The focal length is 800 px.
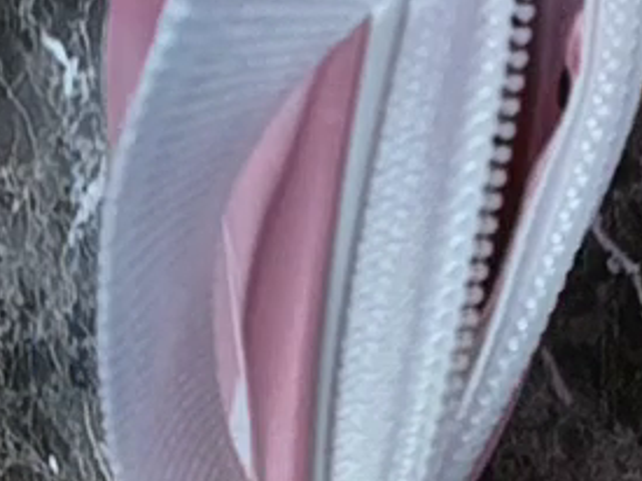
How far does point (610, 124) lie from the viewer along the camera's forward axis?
0.07 m

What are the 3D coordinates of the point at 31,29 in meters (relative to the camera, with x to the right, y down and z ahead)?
(-0.103, -0.075, 0.266)

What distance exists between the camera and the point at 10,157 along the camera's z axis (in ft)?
0.87

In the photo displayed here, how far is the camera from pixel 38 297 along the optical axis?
0.844ft

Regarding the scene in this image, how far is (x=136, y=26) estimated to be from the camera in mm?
246

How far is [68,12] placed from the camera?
26.3 cm

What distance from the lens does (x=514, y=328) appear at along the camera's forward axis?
0.07 m

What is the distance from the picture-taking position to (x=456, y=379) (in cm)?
7.1

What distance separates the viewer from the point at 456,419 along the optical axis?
71 mm

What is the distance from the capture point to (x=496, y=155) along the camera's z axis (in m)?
0.07
